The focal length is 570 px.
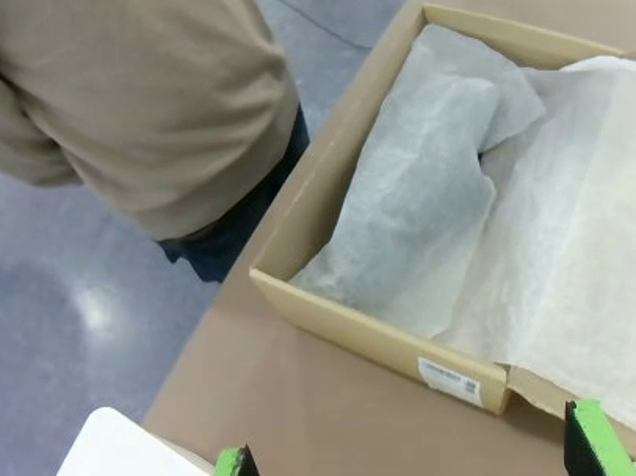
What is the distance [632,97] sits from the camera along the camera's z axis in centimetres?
44.1

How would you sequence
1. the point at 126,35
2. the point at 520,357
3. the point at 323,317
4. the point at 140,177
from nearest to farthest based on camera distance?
the point at 520,357 < the point at 323,317 < the point at 126,35 < the point at 140,177

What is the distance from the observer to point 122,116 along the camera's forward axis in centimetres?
59.6

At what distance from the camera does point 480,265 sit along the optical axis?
51.8cm

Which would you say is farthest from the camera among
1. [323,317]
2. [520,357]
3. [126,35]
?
[126,35]

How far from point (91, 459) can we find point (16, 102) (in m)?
0.379

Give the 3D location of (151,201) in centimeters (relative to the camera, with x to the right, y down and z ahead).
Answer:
(-21.2, -4.7, 70.2)

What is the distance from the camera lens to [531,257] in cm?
39.3

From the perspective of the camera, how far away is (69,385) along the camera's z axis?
173.0cm

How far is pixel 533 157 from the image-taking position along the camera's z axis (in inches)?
17.10

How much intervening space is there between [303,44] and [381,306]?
1690 millimetres

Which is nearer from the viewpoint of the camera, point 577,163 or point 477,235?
point 577,163

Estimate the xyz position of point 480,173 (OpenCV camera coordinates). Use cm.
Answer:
(13.9, -5.7, 47.5)

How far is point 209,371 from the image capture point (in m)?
0.542

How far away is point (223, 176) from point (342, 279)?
33.0 cm

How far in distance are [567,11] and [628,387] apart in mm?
504

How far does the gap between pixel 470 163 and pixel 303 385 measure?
24.9 centimetres

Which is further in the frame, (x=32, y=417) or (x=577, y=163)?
(x=32, y=417)

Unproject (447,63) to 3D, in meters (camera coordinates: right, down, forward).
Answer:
(0.116, -0.161, 0.497)

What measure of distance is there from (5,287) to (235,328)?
1855 millimetres

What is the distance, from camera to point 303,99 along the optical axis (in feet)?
6.186

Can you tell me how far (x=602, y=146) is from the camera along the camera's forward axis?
0.414 m

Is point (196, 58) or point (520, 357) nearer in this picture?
point (520, 357)
